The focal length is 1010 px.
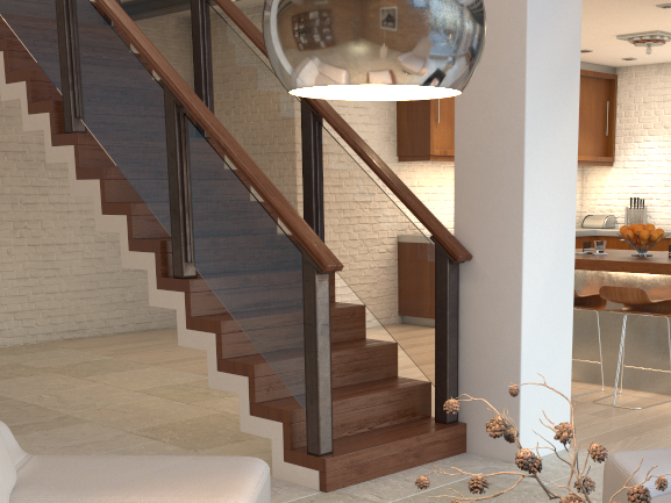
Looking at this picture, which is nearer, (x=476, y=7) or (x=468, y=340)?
(x=476, y=7)

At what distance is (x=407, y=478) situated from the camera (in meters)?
4.78

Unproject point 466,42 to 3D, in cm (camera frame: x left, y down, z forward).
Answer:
(-18, -28, 142)

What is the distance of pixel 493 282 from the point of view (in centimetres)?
507

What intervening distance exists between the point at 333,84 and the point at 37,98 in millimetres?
5249

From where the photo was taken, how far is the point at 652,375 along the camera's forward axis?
672 centimetres

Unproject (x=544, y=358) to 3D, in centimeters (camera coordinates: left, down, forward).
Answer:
(-107, 54, 509)

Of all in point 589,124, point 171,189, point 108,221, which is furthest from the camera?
point 589,124

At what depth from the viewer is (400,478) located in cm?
478

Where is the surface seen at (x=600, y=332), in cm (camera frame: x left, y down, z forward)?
(-187, 56, 702)

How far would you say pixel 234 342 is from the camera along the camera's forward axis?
202 inches

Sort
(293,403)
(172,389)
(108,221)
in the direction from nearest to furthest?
(293,403)
(108,221)
(172,389)

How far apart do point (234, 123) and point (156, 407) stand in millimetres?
1853

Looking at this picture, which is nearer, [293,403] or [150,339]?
[293,403]

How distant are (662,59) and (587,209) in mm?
2016

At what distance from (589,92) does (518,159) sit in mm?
7568

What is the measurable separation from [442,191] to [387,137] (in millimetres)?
973

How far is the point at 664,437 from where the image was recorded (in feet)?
17.9

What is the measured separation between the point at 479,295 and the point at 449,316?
19cm

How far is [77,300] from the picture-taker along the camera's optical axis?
32.2 feet

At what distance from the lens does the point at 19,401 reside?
6.86 metres

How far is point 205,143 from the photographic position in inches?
203

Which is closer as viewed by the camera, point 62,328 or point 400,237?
point 400,237
